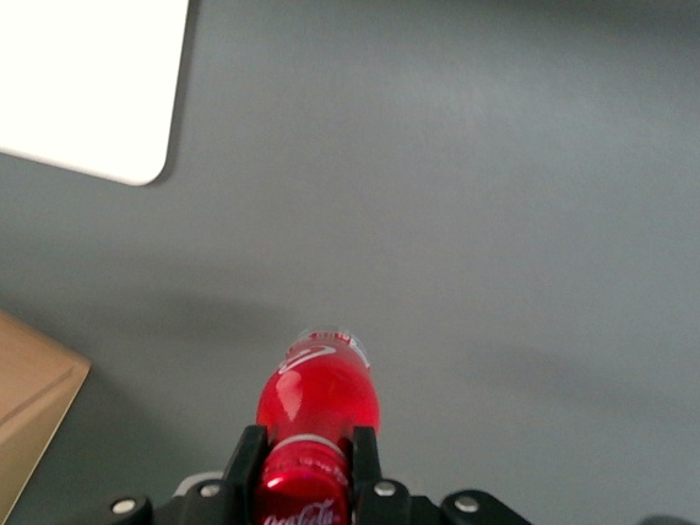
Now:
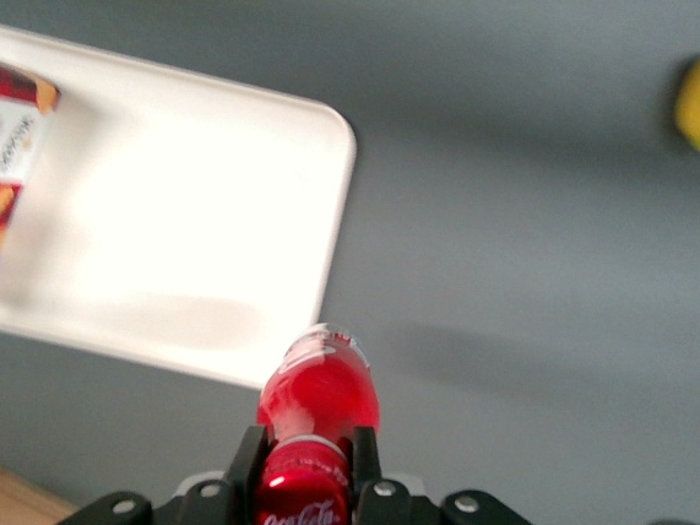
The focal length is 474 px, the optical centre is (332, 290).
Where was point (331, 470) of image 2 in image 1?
moved
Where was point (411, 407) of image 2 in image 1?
[258, 198]
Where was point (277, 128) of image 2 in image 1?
out of view
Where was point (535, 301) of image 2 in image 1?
[358, 102]
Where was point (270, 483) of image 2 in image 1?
moved
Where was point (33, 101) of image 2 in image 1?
out of view
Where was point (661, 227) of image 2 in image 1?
[463, 36]
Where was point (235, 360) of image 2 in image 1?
[110, 152]
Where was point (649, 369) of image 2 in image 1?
[459, 168]
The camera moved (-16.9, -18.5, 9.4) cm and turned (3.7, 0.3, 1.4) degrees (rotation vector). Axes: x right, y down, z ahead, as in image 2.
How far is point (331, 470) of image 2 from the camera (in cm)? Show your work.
In image 1: it moved, so can't triangulate
Depth by eye ≈ 12.5 cm
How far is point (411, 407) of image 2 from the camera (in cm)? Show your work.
In image 1: (258, 198)
Lens distortion: small
Without the rotation = (258, 198) rotated by (-3.7, -0.3, -1.4) degrees = (254, 231)
Shift in y = 231 - 407 = -176 px
Pixels from centre = 231 - 290 = -59 px
Depth = (focal length · move down - pixels from centre · move ahead) / shift = (474 · (-18.5) - (-59) · 9.4) / (-176) = (-8769 - (-554.6)) / (-176) = -8214.4 / (-176) = 46.7 cm
